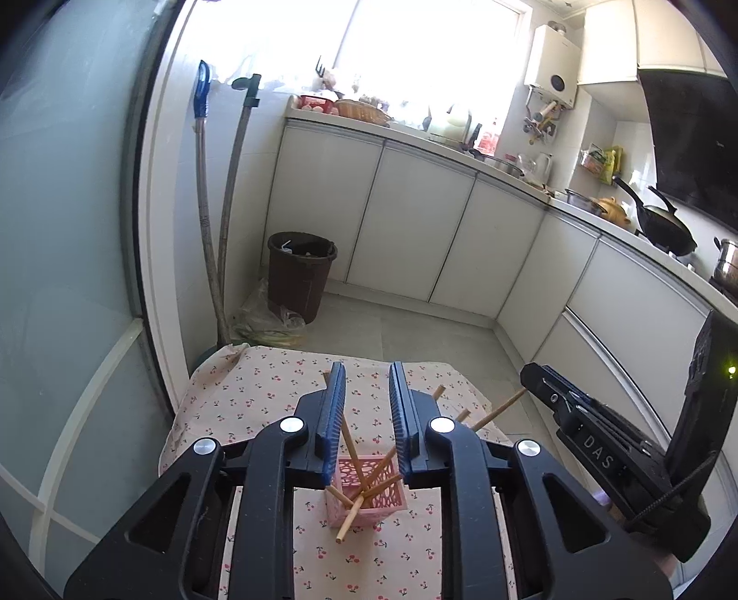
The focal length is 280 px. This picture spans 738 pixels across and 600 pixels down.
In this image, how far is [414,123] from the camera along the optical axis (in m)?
1.428

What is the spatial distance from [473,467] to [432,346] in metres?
1.176

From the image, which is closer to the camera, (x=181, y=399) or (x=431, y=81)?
(x=181, y=399)

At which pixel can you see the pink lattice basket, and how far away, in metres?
[367,492], 0.291 metres

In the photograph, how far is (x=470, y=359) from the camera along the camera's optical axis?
119.2cm

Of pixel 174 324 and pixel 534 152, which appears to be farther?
pixel 534 152

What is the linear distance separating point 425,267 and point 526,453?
122.5 centimetres

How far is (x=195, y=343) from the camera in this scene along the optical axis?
66.5cm

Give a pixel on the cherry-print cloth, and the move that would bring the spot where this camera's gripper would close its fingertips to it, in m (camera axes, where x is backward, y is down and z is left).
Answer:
[258, 393], offset (-0.329, 0.127, 0.194)

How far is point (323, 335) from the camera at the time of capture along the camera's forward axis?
3.510 feet

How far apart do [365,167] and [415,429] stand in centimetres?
110.5

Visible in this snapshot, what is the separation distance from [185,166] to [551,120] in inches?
77.35

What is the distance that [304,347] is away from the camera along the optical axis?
976 millimetres

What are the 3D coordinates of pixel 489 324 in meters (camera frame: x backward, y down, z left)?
(-1.427, 0.121, -0.642)

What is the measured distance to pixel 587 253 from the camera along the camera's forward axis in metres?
0.832

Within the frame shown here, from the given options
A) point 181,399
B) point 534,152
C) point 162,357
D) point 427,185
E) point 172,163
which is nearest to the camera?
point 172,163

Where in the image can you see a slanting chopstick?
[501,409]

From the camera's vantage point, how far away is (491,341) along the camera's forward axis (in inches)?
53.63

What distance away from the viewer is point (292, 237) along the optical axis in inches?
42.44

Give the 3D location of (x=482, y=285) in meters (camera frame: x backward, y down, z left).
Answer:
(-1.305, -0.080, -0.549)
